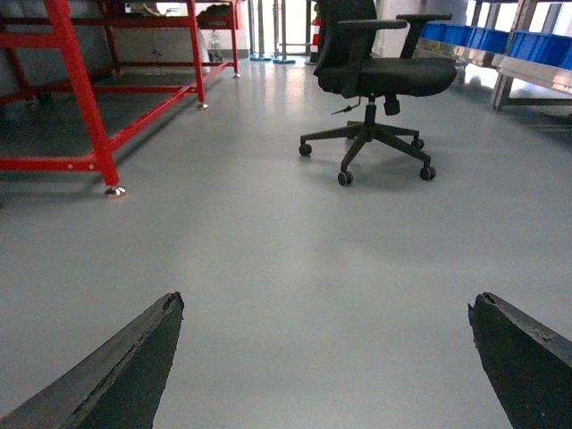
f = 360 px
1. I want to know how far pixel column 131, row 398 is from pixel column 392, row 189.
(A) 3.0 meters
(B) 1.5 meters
B
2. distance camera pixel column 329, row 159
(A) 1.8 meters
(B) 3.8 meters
A
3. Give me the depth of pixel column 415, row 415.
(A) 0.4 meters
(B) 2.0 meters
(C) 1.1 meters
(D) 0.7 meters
D
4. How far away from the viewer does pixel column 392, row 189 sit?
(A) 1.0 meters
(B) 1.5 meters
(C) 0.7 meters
B
